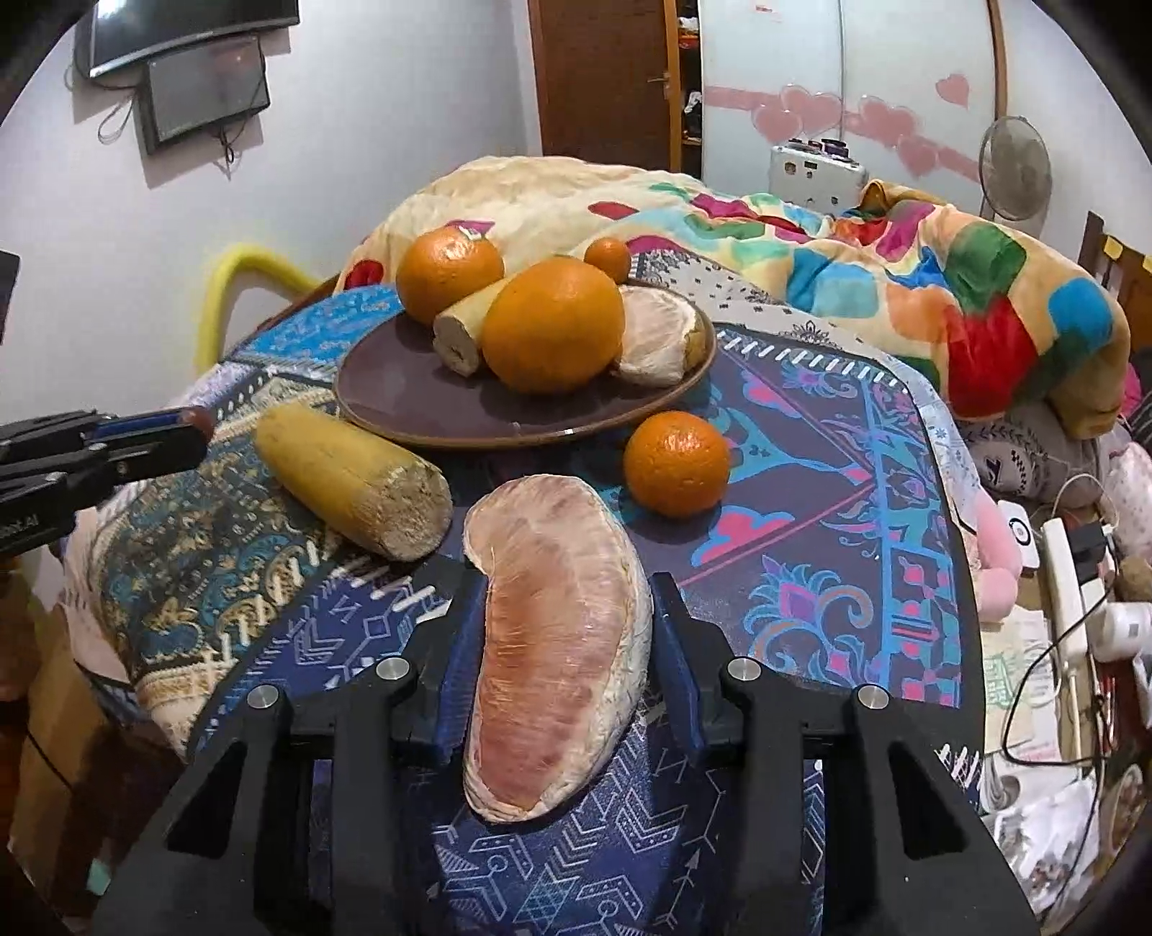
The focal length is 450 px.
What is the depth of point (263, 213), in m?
0.942
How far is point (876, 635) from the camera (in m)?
0.107
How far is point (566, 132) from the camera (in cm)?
206.7
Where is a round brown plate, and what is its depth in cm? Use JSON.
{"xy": [394, 388], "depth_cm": 21.0}
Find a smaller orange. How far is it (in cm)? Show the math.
Position in the image: (677, 463)
Endpoints: (676, 411), (676, 518)
Span in pixels = 518 - 411 = 107 px
True span ≈ 3.5 cm
Depth = focal length * true span / span in pixels = 450 * 3.5 / 107 = 14.7 cm
